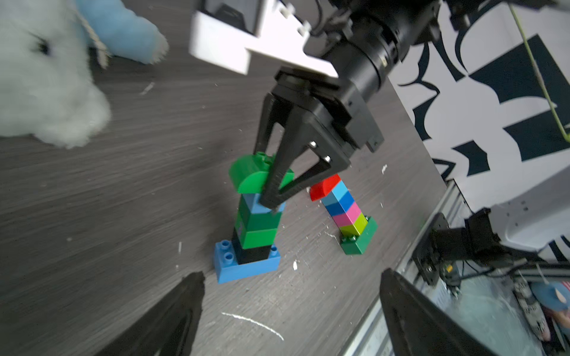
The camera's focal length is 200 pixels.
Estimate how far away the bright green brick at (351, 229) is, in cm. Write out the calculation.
Physical span ≈ 4.2 cm
Opposite edges: (343, 235), (366, 220)
Span in pixels = √((366 - 343)² + (235 - 220)²) = 27 px
Depth = focal length × physical span / span in pixels = 200 × 4.2 / 27 = 31.1 cm
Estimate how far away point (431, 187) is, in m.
0.57
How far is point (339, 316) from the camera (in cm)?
27.0
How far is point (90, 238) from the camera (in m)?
0.17
